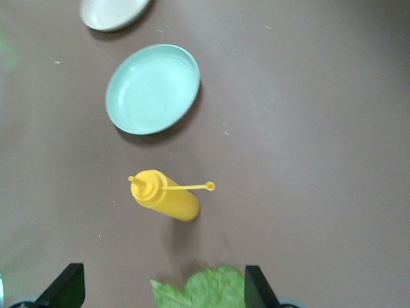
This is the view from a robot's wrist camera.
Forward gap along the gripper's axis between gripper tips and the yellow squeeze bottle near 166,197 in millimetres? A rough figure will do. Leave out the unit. 178
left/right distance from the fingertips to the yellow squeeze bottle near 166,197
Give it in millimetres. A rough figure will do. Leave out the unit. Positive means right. -11
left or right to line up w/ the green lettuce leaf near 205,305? right
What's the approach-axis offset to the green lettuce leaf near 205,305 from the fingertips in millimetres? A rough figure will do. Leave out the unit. 215
